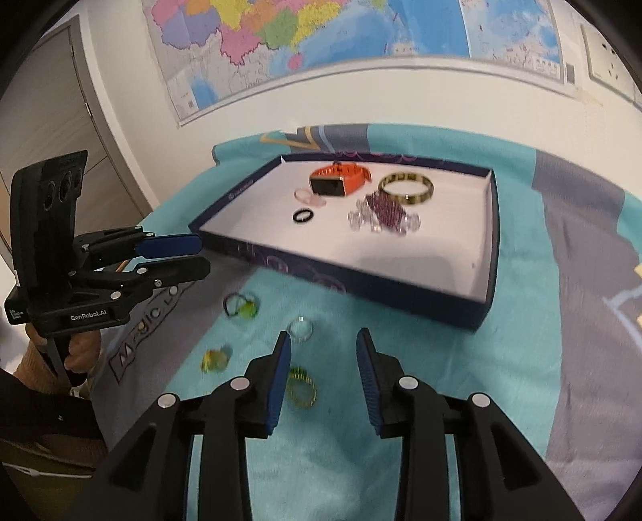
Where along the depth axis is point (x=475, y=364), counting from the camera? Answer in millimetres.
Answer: 117 mm.
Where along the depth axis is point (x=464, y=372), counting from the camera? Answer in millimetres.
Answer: 117 mm.
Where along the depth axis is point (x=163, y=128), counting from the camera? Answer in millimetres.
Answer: 627 mm.
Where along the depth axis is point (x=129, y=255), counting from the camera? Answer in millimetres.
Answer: 161 mm.
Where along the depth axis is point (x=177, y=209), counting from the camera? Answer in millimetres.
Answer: 393 mm.
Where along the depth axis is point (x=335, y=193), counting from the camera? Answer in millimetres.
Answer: 264 mm.
